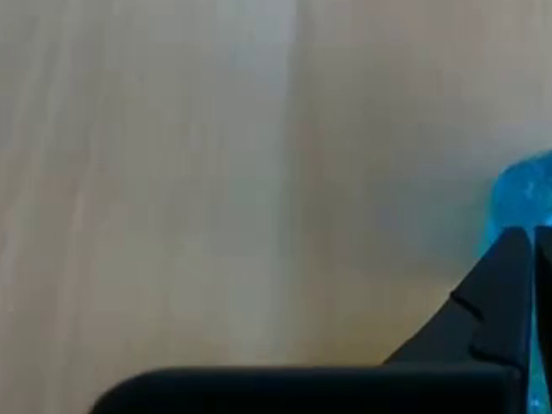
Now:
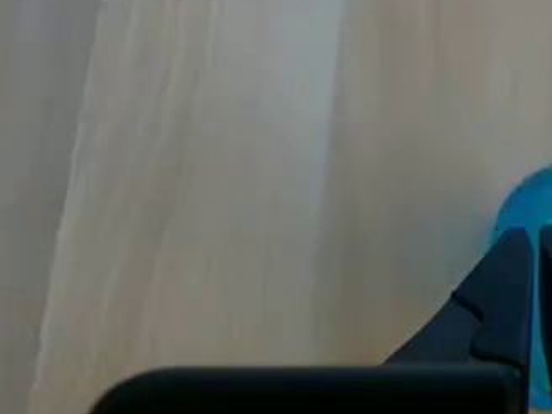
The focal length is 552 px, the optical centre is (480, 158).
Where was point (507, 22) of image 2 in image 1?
out of view
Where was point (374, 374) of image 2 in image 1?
on the gripper
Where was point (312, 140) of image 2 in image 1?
[262, 92]
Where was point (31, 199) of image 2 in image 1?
out of view
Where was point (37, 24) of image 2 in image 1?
out of view
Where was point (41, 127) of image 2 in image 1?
out of view
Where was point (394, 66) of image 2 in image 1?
out of view
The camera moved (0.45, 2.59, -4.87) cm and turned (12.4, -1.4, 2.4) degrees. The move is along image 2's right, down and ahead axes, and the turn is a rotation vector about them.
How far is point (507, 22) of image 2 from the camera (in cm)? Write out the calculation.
Match in image 1: out of view, so can't triangulate
Estimated depth ≈ 24.6 cm
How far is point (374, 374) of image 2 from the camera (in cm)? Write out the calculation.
Match in image 1: it moves with the camera, so can't triangulate
Estimated depth ≈ 3.6 cm
